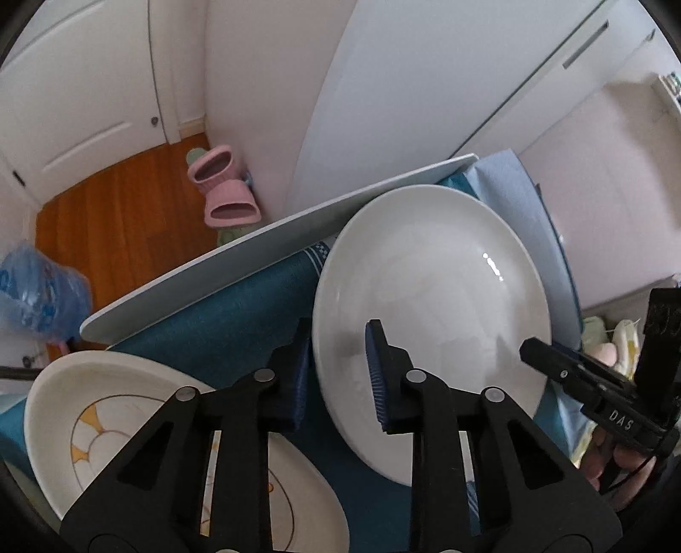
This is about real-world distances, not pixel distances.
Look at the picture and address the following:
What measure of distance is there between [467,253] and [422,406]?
13.8cm

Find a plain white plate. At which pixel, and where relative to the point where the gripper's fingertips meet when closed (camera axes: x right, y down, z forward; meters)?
(434,306), offset (0.060, -0.011, 0.029)

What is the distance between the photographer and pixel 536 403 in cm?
13.1

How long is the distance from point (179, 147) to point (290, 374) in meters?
1.38

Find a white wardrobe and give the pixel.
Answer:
[426,85]

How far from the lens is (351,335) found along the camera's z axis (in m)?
0.13

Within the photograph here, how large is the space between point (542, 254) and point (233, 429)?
0.22m

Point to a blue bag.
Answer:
(38, 294)

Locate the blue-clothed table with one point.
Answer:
[238,302]

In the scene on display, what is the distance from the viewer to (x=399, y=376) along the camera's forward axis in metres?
0.08

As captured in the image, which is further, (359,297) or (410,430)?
(359,297)

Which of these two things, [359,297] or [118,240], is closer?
[359,297]

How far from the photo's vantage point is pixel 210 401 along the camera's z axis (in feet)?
0.21

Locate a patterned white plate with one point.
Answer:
[107, 430]

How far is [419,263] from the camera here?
16.2 centimetres

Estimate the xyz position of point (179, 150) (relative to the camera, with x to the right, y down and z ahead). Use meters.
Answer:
(-0.790, -0.586, 1.012)

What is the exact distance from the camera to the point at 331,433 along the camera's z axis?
13.3 cm

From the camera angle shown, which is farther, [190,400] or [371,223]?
[371,223]

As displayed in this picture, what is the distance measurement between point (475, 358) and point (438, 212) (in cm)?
10.3

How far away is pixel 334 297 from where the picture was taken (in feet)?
0.42

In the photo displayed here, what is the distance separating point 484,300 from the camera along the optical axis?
0.558ft

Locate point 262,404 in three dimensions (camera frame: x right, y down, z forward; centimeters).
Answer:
(-2.3, 3.9, 6.6)
